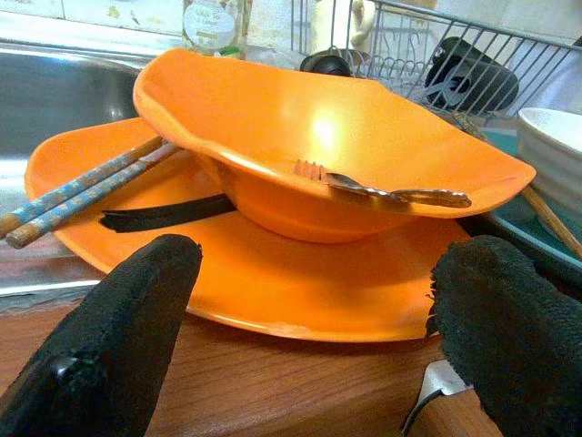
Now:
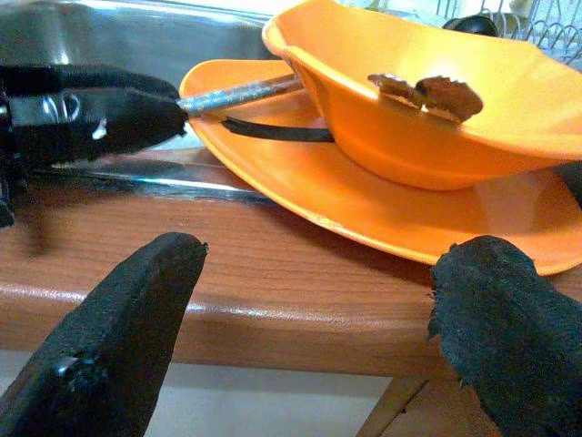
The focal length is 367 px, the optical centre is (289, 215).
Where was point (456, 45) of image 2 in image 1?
[326, 91]
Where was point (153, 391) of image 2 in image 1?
on the gripper
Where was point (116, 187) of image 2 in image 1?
out of view
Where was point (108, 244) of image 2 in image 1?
out of view
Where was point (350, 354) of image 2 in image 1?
out of view
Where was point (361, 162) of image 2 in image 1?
[271, 226]
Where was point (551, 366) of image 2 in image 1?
on the gripper
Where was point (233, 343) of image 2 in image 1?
out of view
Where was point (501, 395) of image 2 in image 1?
on the gripper
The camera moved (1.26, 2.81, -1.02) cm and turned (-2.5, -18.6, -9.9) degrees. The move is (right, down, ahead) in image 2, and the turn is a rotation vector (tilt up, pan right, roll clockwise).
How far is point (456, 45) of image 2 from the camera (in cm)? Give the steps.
Match in image 1: (326, 91)
Lens distortion: small
With the camera's turn undone = (326, 91) rotated by (2.5, 18.6, 9.9) degrees = (482, 79)
Disparity in y = 79 − 45 = 34 px
Pixels from centre = 79 − 215 = -136 px
Depth = (focal length × move down − pixels from centre × move ahead) / disparity = (367 × 2.81 − (-136) × (-1.02)) / 34 = (1031.27 − 138.72) / 34 = 892.55 / 34 = 26.3 cm
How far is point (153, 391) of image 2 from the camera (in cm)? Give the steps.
Match in image 1: it moves with the camera, so can't triangulate
Depth ≈ 7.4 cm
